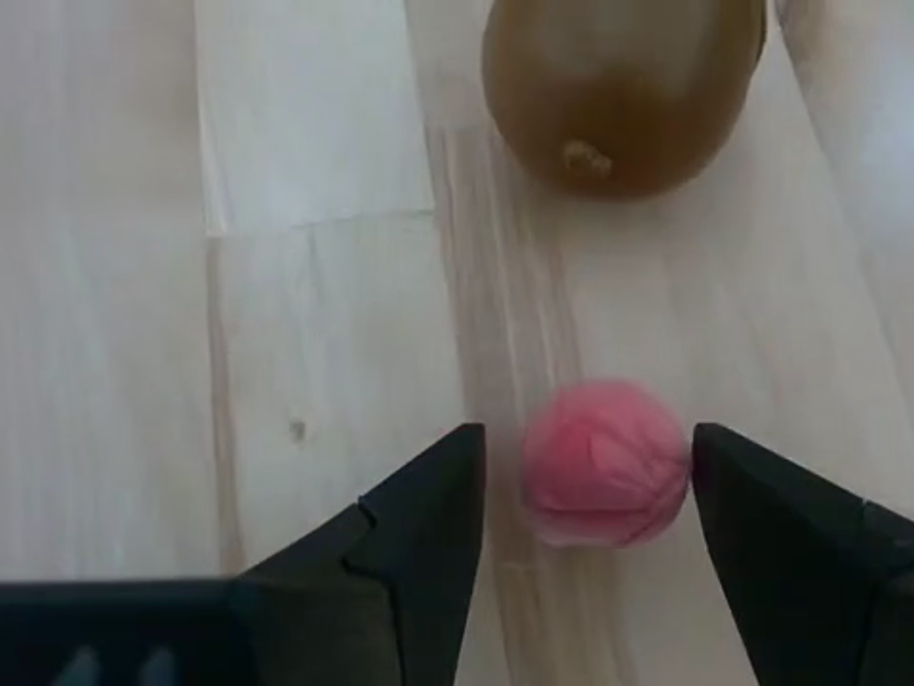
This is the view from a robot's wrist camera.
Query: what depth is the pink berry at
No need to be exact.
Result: about 10 centimetres
